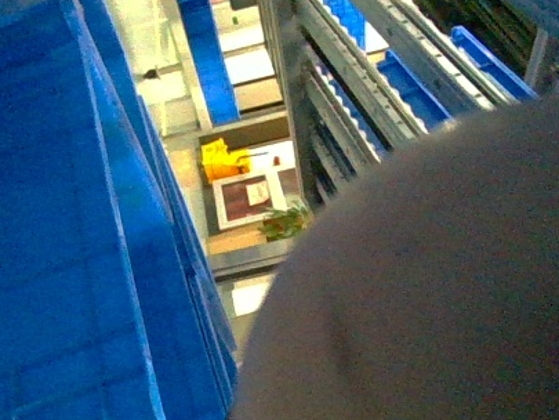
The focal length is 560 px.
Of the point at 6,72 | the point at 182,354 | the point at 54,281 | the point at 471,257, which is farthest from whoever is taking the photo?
the point at 182,354

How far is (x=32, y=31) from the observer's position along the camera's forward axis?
0.560 m

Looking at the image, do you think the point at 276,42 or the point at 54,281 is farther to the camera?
the point at 276,42

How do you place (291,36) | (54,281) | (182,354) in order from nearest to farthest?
(54,281) → (182,354) → (291,36)

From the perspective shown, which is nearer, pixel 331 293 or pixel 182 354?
pixel 331 293

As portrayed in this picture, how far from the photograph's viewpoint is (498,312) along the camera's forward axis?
65 mm

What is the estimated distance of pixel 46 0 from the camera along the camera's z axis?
577mm

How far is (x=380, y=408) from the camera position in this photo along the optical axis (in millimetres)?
66

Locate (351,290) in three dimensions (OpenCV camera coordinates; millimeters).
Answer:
(10, 11, 76)

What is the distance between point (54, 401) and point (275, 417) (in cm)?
27.0

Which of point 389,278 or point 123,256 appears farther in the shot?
point 123,256

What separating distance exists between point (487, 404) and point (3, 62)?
0.598 metres

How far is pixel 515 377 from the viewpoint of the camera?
2.44 inches

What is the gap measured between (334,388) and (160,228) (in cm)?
74.9

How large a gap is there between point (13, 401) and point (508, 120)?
0.314 meters

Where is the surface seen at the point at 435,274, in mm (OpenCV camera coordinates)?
(20, 8, 71)

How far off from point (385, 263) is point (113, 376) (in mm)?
271

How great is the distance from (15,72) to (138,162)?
205mm

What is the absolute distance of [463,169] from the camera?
0.255 ft

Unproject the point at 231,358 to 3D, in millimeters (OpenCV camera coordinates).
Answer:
(-71, 219, 804)

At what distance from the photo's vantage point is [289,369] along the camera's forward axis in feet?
0.252

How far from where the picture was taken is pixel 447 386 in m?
0.064

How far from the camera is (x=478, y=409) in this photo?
0.062 meters
